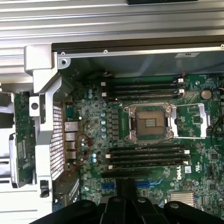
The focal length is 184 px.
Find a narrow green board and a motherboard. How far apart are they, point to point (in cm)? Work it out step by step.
Narrow green board: at (20, 140), depth ≈ 30.6 cm
Motherboard: at (147, 126), depth ≈ 35.7 cm
Offset across the image ≈ 22.4 cm
Depth offset = 35.7 - 30.6 = 5.1 cm
Total distance = sqrt(offset across the image^2 + depth offset^2) = sqrt(22.4^2 + 5.1^2) = 23.0 cm
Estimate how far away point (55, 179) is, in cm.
27.2
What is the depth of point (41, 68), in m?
0.214
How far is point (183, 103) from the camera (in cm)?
36.1
